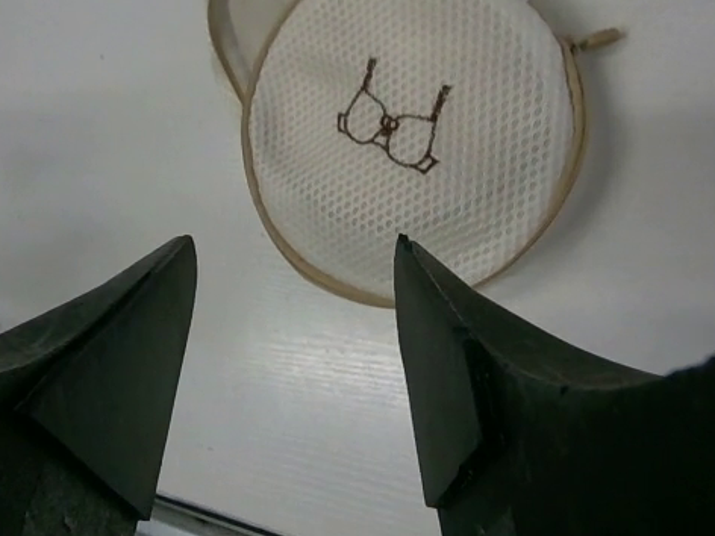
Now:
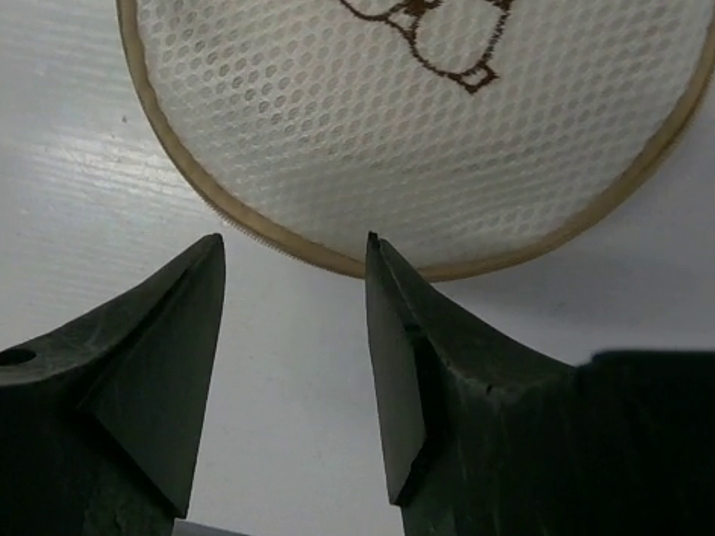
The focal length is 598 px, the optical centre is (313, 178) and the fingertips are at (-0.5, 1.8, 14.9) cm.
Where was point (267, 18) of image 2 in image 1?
[315, 154]
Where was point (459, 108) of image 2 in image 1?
[418, 184]
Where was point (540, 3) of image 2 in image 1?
[453, 115]
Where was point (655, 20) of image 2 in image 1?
[526, 110]
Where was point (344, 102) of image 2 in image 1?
[357, 191]
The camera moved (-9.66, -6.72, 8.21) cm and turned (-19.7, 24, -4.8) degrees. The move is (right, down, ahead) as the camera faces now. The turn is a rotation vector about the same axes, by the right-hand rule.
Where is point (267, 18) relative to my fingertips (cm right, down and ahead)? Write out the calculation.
Match in image 1: (315, 154)
Lens distortion: small
With the camera's turn undone = (315, 154) rotated by (19.7, -24, 4.8) degrees = (48, -92)
Shift in x = 48 − 267 = -219 px
Pixels from centre = 48 − 313 = -265 px
Depth = (focal length × move right − pixels from centre × move ahead) ÷ shift = (598 × (-9.66) − (-265) × 8.21) ÷ (-219) = (-5776.68 − (-2175.65)) ÷ (-219) = -3601.03 ÷ (-219) = 16.4 cm
Right of the camera = (x − centre x) × depth ÷ focal length = (267 − 313) × 16.4 ÷ 598 = -1.3 cm
Down from the camera = (y − centre y) × depth ÷ focal length = (18 − 178) × 16.4 ÷ 598 = -4.4 cm
Offset = (right, down, depth) − fingertips = (-1.3, -4.4, 16.4) − (-0.5, 1.8, 14.9) = (-0.8, -6.2, 1.5) cm
If I closed now, would that point be between the fingertips? no
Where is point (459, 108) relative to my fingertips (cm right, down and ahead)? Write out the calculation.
Match in image 1: (418, 184)
Lens distortion: small
With the camera's turn undone = (418, 184) rotated by (19.7, -24, 4.8) degrees = (168, -36)
Shift in x = 168 − 459 = -291 px
Pixels from centre = 168 − 313 = -145 px
Depth = (focal length × move right − pixels from centre × move ahead) ÷ shift = (598 × (-9.66) − (-145) × 8.21) ÷ (-291) = (-5776.68 − (-1190.45)) ÷ (-291) = -4586.23 ÷ (-291) = 15.8 cm
Right of the camera = (x − centre x) × depth ÷ focal length = (459 − 313) × 15.8 ÷ 598 = 3.9 cm
Down from the camera = (y − centre y) × depth ÷ focal length = (108 − 178) × 15.8 ÷ 598 = -1.8 cm
Offset = (right, down, depth) − fingertips = (3.9, -1.8, 15.8) − (-0.5, 1.8, 14.9) = (4.4, -3.6, 0.9) cm
If I closed now, would that point be between the fingertips? no
